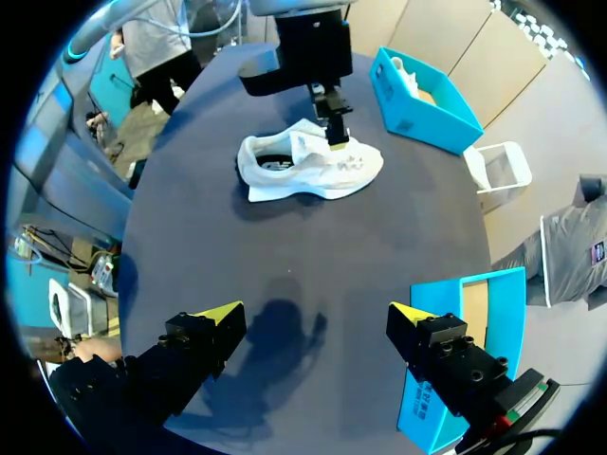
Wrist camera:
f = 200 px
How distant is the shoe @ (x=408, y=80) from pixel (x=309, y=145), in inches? Roughly 19 in
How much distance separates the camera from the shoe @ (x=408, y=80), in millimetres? Roughly 453 mm
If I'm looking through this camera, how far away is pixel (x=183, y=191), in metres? Roughly 0.35 m
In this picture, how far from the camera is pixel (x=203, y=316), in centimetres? Roughly 8 cm
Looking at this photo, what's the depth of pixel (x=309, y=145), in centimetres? Roughly 30 cm
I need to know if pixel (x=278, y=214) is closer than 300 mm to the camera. No
